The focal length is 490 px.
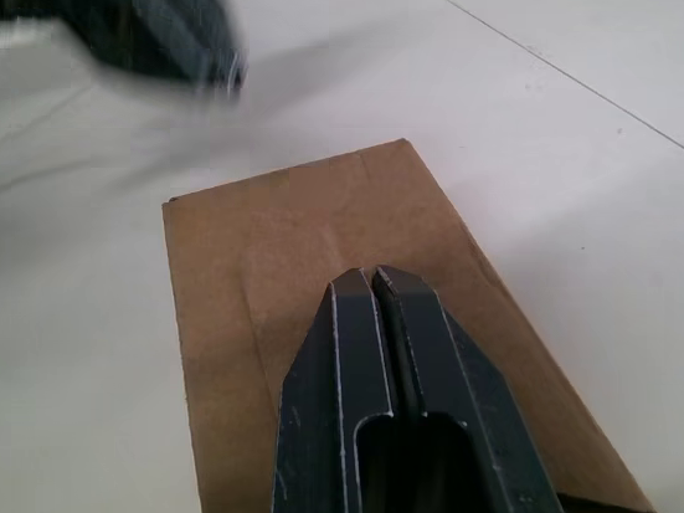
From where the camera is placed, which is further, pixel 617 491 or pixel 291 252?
pixel 291 252

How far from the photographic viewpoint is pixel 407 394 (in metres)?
0.064

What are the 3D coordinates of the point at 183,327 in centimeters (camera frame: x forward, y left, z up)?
(10.2, 3.4, -1.5)

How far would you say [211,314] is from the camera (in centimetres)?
10.3

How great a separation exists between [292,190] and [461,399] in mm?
74

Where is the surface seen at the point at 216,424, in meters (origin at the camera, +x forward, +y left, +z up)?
(0.091, 0.024, -0.032)

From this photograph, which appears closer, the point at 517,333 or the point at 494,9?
the point at 517,333

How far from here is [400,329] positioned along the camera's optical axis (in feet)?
0.236

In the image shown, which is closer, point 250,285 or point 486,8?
point 250,285

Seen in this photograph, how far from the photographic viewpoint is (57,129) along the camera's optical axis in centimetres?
23.2

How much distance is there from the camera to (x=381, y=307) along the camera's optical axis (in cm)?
8.4

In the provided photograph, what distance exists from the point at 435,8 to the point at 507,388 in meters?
0.279

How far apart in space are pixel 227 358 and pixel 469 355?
5.1 cm

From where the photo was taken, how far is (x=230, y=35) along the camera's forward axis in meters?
0.093

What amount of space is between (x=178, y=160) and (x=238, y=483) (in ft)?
0.532

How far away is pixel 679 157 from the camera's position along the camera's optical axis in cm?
20.1

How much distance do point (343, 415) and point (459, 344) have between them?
21mm

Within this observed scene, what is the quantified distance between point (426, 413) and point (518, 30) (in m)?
0.267

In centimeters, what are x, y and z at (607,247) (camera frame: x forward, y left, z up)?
(17.3, -9.4, 0.3)

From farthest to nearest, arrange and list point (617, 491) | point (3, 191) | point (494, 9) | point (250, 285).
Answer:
point (494, 9)
point (3, 191)
point (250, 285)
point (617, 491)

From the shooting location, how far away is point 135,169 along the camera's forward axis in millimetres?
212

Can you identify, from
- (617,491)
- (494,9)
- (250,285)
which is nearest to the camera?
(617,491)

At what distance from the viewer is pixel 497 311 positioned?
102mm
